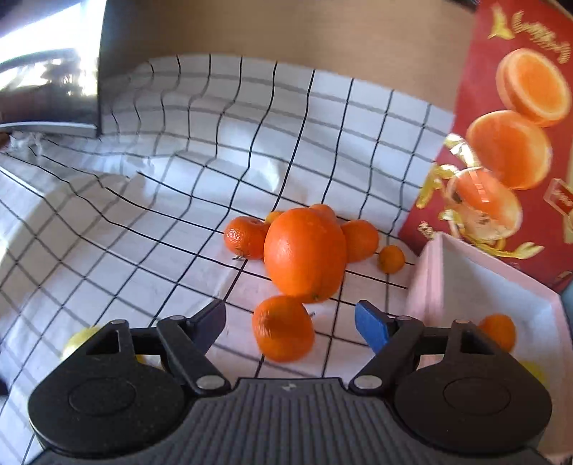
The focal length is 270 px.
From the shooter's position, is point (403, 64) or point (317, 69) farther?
point (317, 69)

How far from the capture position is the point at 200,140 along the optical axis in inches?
11.74

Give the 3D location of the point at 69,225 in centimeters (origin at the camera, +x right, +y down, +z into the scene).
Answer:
(-25.4, -1.8, 22.9)

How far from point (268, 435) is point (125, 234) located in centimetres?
28.0

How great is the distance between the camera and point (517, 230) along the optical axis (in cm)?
19.3

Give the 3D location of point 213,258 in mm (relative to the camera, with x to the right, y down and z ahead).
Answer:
(-74, 16, 251)

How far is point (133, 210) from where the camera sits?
0.924 ft

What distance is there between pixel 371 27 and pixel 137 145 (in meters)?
0.336

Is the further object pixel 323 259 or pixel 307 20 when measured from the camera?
pixel 307 20

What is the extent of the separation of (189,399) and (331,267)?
0.158 meters

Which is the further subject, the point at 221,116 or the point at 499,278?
the point at 221,116

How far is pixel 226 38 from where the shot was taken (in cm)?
26.2

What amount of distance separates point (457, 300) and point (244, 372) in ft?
0.715

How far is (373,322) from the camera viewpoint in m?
0.102

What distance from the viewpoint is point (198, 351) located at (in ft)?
0.225

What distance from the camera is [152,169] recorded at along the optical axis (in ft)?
0.974

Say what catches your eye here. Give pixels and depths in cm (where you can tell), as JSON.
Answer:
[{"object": "mandarin", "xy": [500, 331], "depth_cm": 18.3}, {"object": "partly hidden yellow fruit", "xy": [534, 370]}, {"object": "pink-white tray", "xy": [466, 272], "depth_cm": 22.5}, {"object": "red orange-printed box", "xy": [516, 143]}, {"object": "big orange", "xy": [304, 254], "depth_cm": 19.6}]

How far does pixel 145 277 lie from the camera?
0.221 metres
